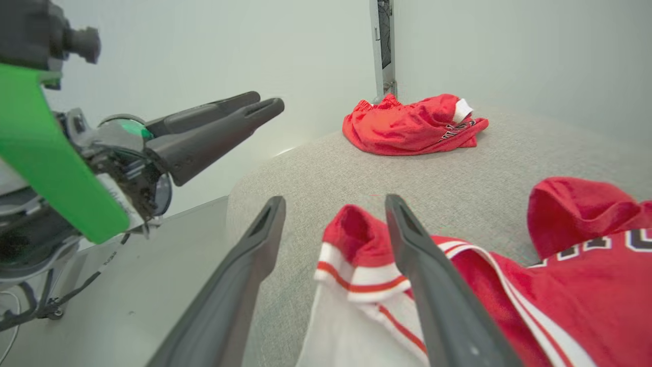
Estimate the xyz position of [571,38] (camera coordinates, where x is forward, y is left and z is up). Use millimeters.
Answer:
(503, -521, 307)

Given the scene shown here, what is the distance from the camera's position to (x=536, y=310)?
133 millimetres

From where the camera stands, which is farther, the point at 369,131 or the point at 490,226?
the point at 369,131

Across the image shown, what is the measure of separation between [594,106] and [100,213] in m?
0.806

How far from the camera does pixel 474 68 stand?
72.3cm

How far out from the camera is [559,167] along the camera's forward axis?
0.938ft

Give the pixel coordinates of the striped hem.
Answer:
[357,255]

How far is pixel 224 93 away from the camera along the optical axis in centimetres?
71.3

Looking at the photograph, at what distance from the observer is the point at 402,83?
3.320 feet

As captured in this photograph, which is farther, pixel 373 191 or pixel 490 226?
pixel 373 191

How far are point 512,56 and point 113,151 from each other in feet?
2.706

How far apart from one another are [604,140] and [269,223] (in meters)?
0.468

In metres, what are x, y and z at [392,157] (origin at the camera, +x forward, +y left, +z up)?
(0.355, -0.094, 0.036)

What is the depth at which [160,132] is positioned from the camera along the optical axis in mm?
188

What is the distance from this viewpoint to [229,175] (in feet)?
2.735

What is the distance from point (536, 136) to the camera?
0.349 meters

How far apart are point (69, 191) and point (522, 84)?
84.3 centimetres

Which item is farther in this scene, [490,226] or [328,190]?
[328,190]
